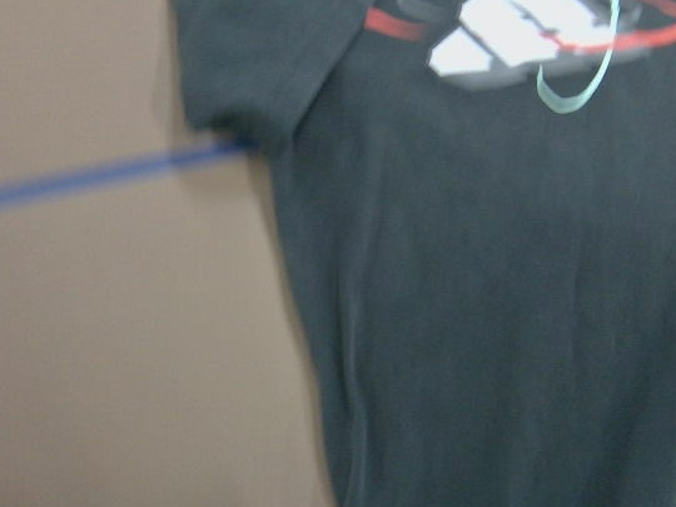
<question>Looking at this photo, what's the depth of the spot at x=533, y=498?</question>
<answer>Around 265 mm</answer>
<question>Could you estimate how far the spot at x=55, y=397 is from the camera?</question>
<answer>Around 252 mm</answer>
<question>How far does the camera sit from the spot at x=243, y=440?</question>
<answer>Around 258 mm</answer>
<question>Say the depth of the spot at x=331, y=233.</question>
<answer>Around 299 mm</answer>
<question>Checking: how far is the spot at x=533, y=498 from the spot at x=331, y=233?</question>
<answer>Around 159 mm</answer>
